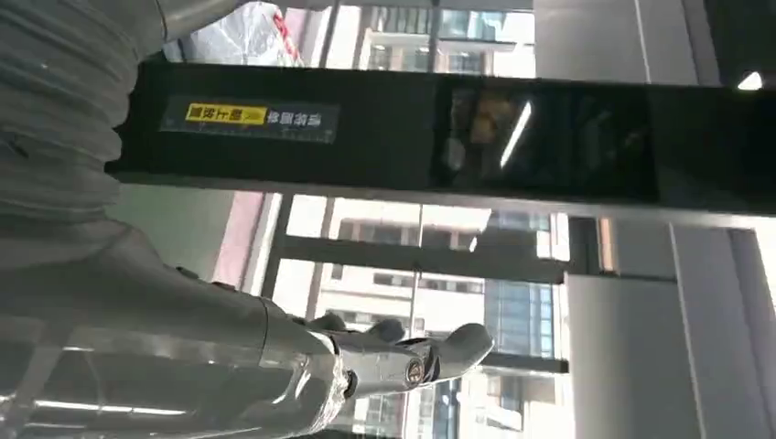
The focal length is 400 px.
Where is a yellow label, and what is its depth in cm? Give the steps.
Location: (224, 114)
Edge pixels: (186, 111), (266, 116)
Size in pixels = sqrt((266 - 186)^2 + (116 - 111)^2) = 80 px
Physical size: about 9.4 cm
Distance = focal length * physical size / size in pixels = 400 * 9.4 / 80 = 47.0 cm
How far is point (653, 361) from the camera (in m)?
2.35
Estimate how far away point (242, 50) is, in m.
0.69
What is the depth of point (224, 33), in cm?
63.8
